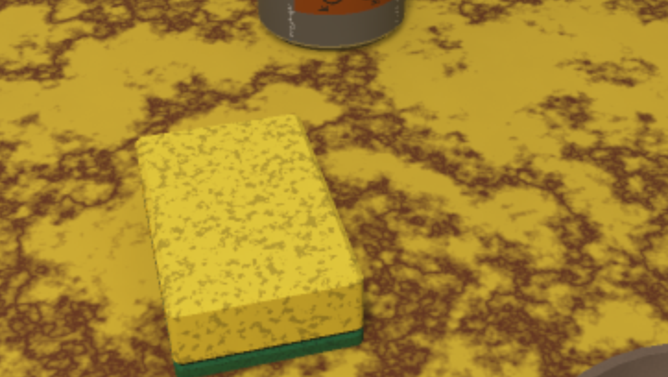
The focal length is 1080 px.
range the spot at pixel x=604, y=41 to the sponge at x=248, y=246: 22.0 cm.
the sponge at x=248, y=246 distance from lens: 32.4 cm.
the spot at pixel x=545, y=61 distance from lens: 45.7 cm.
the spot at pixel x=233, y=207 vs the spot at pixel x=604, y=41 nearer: The spot at pixel x=233, y=207.
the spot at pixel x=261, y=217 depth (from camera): 33.5 cm.
